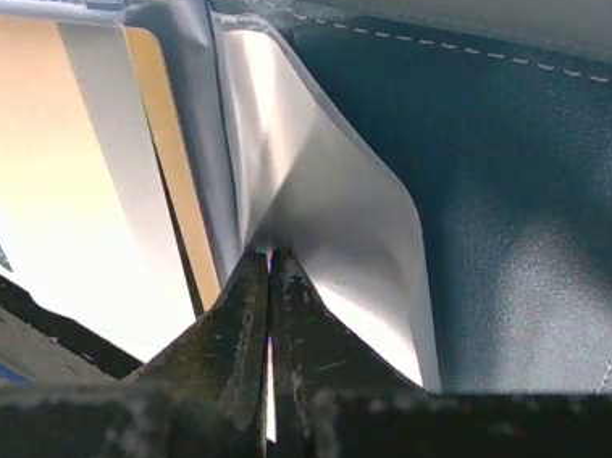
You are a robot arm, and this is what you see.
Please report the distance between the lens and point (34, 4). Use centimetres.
10.6 cm or so.
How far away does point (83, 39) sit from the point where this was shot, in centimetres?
About 10.8 cm from the camera.
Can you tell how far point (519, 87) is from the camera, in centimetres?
Approximately 9.2 cm.
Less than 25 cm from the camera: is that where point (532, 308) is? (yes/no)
Yes
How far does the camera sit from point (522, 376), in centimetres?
It's about 12.6 cm away.
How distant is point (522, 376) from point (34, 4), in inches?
roughly 4.1 in
